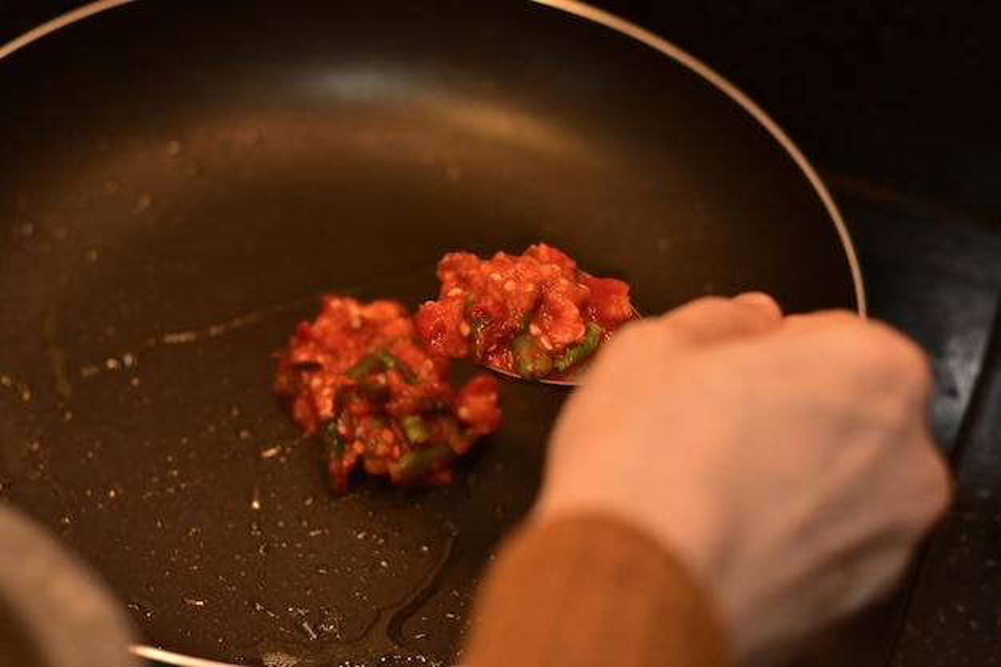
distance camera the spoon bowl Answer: about 19.2 inches
